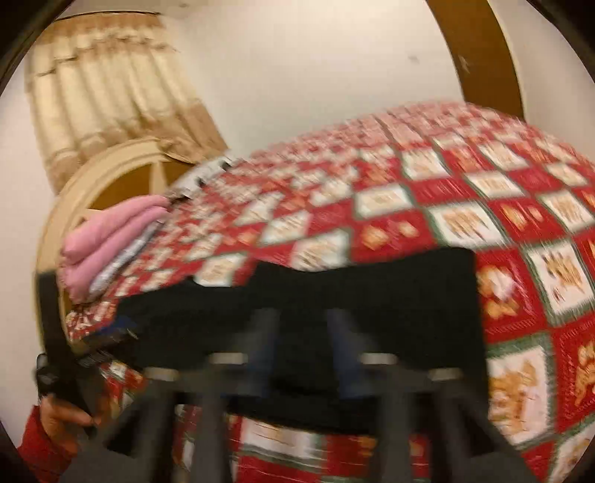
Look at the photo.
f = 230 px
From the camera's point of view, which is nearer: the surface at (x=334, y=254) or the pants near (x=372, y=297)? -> the pants near (x=372, y=297)
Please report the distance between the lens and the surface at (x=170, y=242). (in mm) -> approximately 611 mm
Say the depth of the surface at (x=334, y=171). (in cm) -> approximately 53.4 cm
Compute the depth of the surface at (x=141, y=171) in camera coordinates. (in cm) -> approximately 109.8 cm
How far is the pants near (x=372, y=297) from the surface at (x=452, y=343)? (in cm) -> approximately 8.1 cm
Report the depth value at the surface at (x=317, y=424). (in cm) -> approximately 13.5 cm
